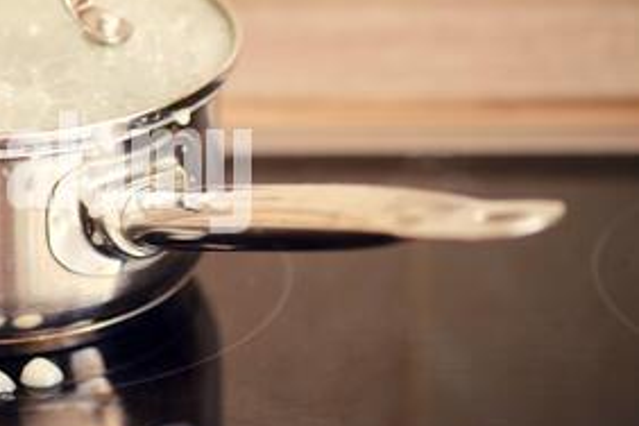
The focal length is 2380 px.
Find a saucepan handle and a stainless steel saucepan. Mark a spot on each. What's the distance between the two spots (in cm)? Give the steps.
Saucepan handle: pixel (318, 216), depth ≈ 76.4 cm
Stainless steel saucepan: pixel (26, 182), depth ≈ 80.4 cm
Offset in the image plane ≈ 9.6 cm
Depth offset = 80.4 − 76.4 = 4.0 cm
Total distance = √(offset in the image plane² + depth offset²) = √(9.6² + 4.0²) = 10.4 cm
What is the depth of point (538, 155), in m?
1.007
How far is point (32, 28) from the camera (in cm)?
89.9
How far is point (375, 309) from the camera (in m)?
0.900
